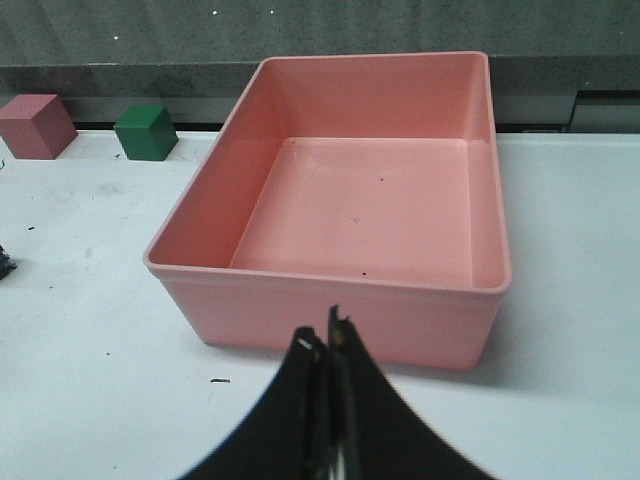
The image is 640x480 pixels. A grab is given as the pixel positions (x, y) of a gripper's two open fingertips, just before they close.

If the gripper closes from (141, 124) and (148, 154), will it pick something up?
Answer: No

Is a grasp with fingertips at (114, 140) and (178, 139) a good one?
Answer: Yes

